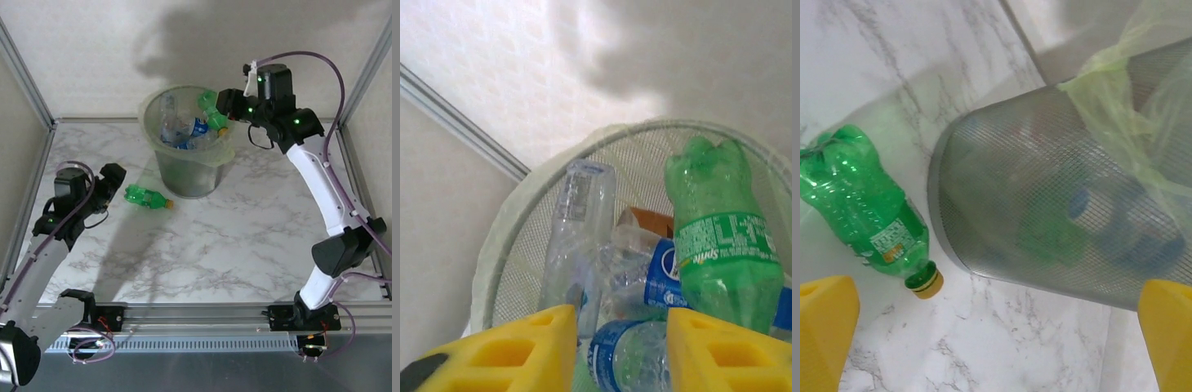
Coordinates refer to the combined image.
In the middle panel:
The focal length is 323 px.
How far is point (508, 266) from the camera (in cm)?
30.3
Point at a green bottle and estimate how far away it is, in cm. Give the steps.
Position in the image: (723, 237)
Opposite edges: (674, 245), (766, 228)
Apparent size = √((766 − 674)² + (245 − 228)²) = 94 px
True size ≈ 5.7 cm
Depth = focal length × true size / apparent size = 323 × 5.7 / 94 = 19.6 cm
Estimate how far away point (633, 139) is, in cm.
30.4
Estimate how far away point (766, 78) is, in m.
0.391
